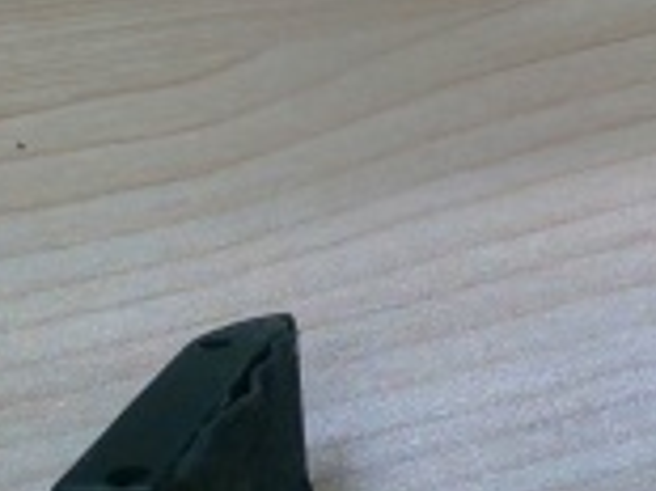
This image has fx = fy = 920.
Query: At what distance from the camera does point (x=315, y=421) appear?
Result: 0.113 metres
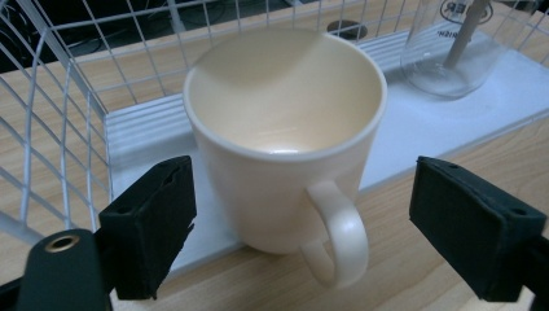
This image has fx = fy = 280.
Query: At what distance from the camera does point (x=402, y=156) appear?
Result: 0.204 metres
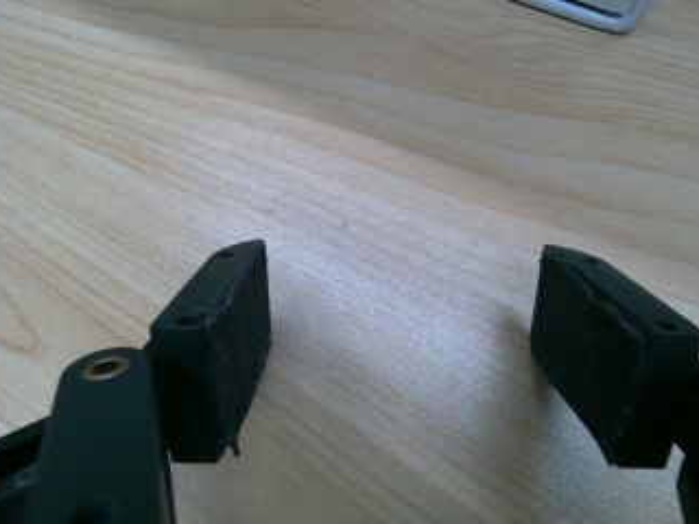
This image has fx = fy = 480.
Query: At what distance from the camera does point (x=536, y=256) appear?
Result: 0.116 metres
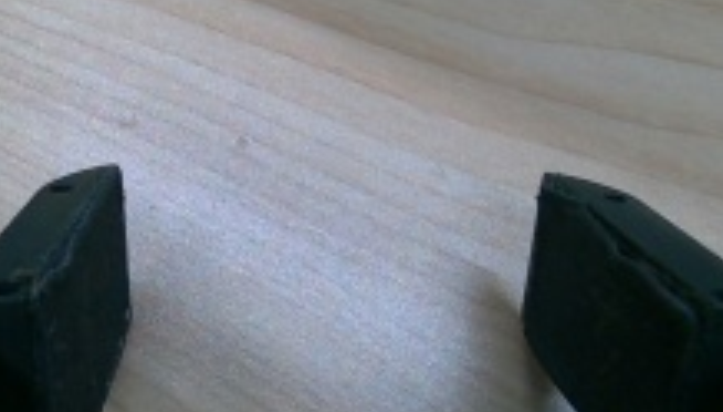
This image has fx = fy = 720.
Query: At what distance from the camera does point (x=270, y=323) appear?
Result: 0.105 metres
